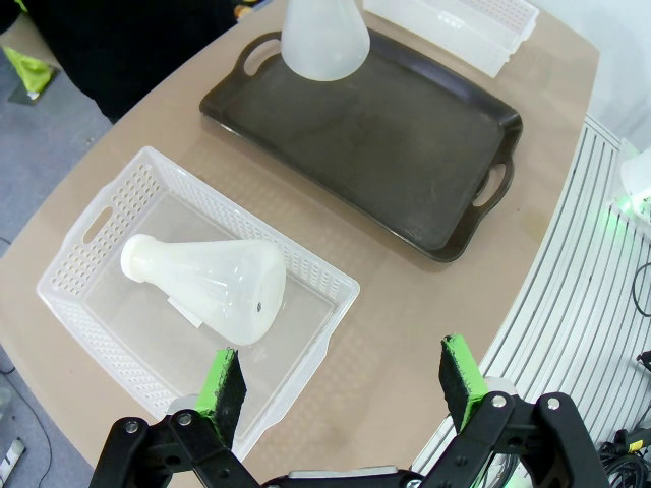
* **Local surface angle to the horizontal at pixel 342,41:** 75°
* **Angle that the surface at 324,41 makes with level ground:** 77°
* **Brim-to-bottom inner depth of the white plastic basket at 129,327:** 2.9 in
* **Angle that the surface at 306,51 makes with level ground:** 82°
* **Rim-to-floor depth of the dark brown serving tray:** 0.9 in
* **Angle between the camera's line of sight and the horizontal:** 71°
